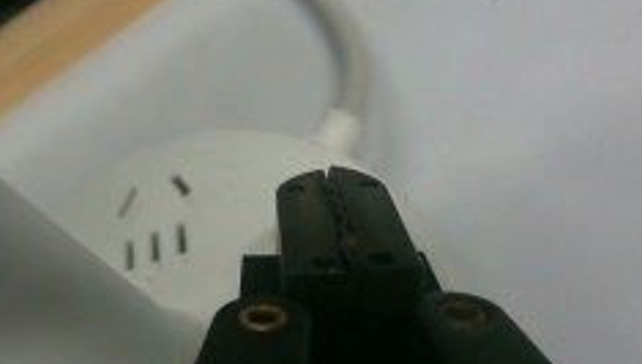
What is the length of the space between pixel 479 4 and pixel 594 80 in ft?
0.137

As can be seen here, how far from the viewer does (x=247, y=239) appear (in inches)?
4.58

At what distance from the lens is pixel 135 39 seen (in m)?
0.218

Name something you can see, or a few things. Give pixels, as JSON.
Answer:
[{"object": "white cable", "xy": [334, 26]}]

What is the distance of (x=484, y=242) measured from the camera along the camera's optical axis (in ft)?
0.453

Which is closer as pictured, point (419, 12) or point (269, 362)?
point (269, 362)

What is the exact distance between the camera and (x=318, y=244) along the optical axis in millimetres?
83

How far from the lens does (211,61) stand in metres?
0.198

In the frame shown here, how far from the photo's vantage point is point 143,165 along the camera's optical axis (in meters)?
0.141

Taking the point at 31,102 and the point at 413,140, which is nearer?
the point at 413,140

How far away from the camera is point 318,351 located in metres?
0.076

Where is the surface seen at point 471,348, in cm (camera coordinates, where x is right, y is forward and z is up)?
(1.6, 6.5, -1.8)

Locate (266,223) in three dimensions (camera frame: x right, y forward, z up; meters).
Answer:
(-0.011, 0.114, -0.008)

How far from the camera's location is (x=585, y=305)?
125mm

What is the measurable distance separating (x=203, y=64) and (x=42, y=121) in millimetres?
65

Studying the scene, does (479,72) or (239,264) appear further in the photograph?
(479,72)
